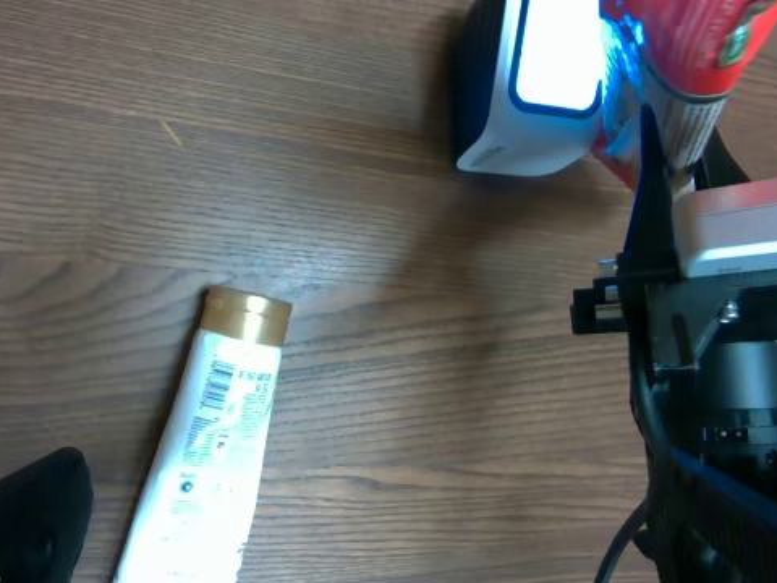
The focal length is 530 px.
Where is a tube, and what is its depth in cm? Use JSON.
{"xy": [195, 509], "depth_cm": 28.5}
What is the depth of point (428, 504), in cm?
36.5
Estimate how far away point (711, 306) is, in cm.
18.0
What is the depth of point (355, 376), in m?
0.35
